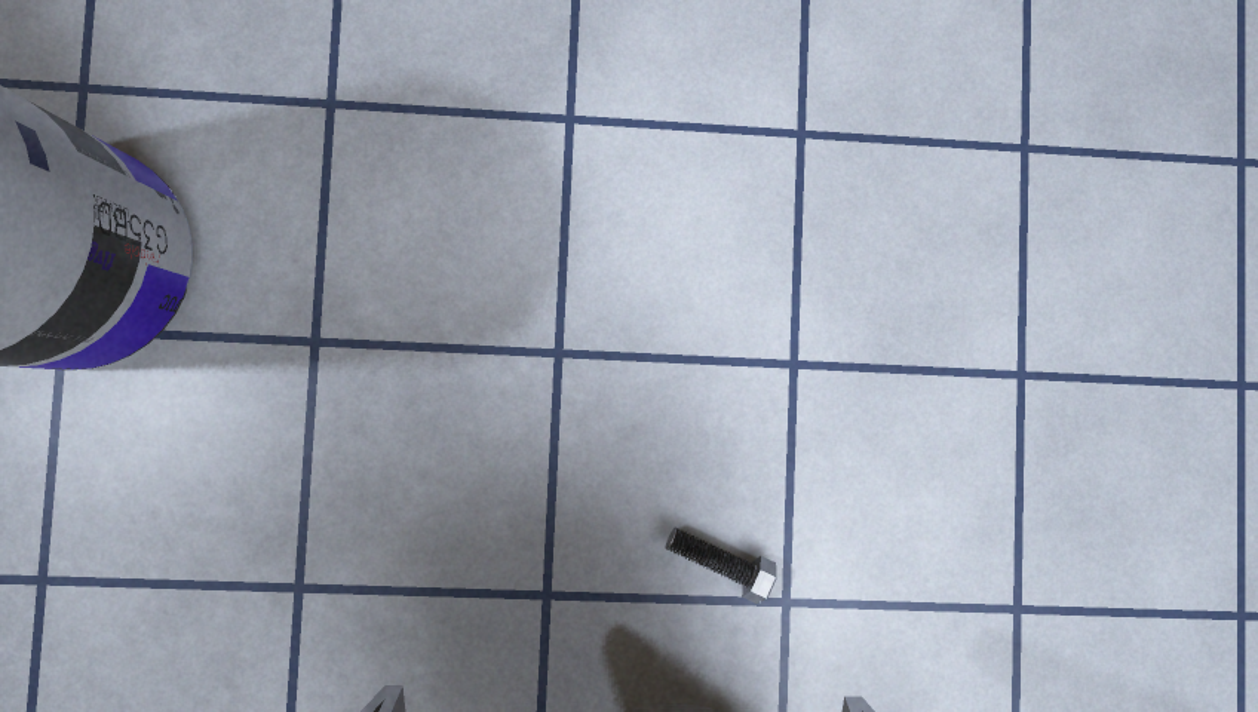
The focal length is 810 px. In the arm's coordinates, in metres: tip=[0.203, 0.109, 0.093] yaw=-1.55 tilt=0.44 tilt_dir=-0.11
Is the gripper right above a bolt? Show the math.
Bolt: at (727, 564)
Where the gripper would land: (610, 615)
Offset right in the picture ≈ 0.027 m
Offset up in the picture ≈ 0.013 m
Picture right, in the arm's axes = (cos(yaw), sin(yaw)) = (cos(-1.55), sin(-1.55)) = (0.021, -1.000)
Picture up, in the arm's axes = (-sin(yaw), cos(yaw)) = (1.000, 0.021)
Move = offset right × picture right + offset up × picture up = 0.027 × (0.021, -1.000) + 0.013 × (1.000, 0.021) = (0.014, -0.027) m
New position = tip + move = (0.203, 0.109) + (0.014, -0.027) = (0.217, 0.082) m
Distance to move = √(0.014² + (-0.027)²) = 0.030 m
Lined up (within 0.02 m)? 0.030 ≥ 0.02, so no
